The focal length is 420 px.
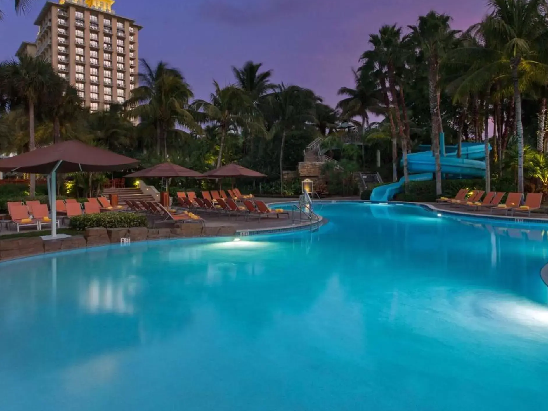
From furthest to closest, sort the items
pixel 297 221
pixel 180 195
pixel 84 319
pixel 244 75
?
pixel 244 75, pixel 180 195, pixel 297 221, pixel 84 319

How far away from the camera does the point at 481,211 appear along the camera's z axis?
17014 mm

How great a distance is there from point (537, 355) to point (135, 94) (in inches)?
948

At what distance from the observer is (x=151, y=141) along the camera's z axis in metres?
28.6

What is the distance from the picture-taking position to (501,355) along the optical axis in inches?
176

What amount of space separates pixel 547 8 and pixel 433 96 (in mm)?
6107

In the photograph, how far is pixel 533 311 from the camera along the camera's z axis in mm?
5764

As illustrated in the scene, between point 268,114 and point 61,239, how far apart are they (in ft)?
83.9

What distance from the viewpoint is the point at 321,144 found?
31.4m

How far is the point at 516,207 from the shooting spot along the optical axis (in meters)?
15.7

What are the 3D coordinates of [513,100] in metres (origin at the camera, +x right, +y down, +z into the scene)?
(12.22, -5.42, 21.39)

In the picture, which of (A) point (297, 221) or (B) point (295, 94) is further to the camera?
(B) point (295, 94)

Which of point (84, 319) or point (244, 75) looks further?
point (244, 75)

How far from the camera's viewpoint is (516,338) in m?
4.88

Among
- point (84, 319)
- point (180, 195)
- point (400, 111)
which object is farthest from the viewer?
point (400, 111)

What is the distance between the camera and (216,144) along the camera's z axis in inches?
1245

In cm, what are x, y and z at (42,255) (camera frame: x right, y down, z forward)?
(-526, 111, 938)

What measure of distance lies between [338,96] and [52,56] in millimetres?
66923

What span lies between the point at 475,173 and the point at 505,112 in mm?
3987

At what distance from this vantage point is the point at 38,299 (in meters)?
6.21

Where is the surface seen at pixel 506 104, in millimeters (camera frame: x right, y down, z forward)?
(12862, -5641, 23227)

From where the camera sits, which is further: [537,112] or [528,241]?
[537,112]

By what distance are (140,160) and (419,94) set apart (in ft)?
68.8
